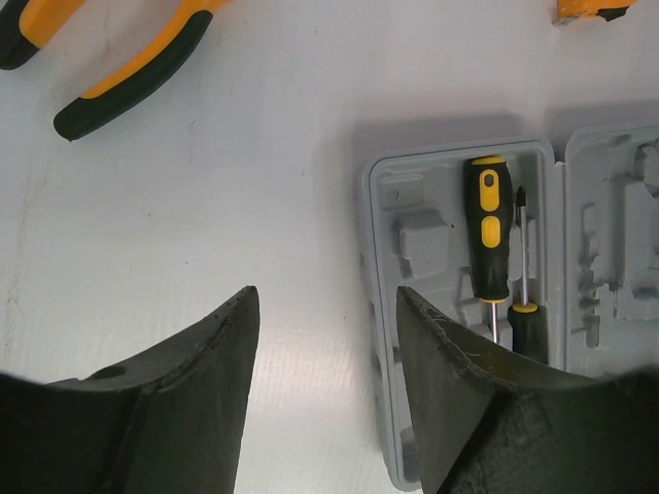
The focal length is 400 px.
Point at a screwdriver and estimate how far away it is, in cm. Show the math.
Pixel: (488, 184)
Opposite edges: (470, 251), (509, 249)
Size in pixels = √((509 − 470)² + (251 − 249)²) = 39 px
Actual size ≈ 2.2 cm
Depth = focal length × actual size / size in pixels = 400 × 2.2 / 39 = 22.6 cm
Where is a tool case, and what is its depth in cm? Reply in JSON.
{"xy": [593, 206], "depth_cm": 26.3}
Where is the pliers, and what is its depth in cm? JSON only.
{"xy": [28, 21], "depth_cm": 16.0}
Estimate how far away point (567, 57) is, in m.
0.251
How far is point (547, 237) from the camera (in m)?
0.240
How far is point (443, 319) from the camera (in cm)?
11.0
